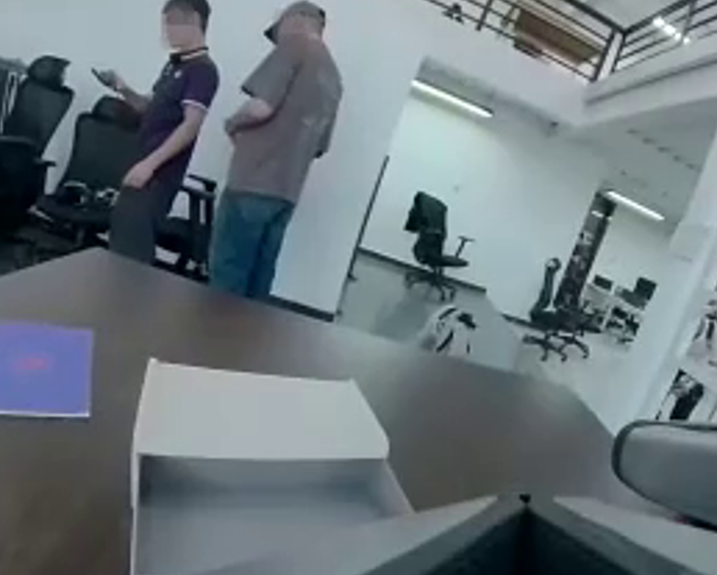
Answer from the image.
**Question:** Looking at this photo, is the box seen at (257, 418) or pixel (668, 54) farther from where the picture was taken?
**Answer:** pixel (668, 54)

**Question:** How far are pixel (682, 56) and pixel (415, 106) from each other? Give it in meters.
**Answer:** approximately 3.52 m

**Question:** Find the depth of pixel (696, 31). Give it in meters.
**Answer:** approximately 2.72 m

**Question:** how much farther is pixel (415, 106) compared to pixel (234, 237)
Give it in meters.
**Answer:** approximately 3.39 m

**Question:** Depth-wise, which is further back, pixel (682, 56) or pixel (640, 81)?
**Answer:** pixel (640, 81)

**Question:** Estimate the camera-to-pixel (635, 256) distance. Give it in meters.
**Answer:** approximately 5.56 m

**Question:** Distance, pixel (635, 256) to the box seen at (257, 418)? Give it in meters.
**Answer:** approximately 6.75 m

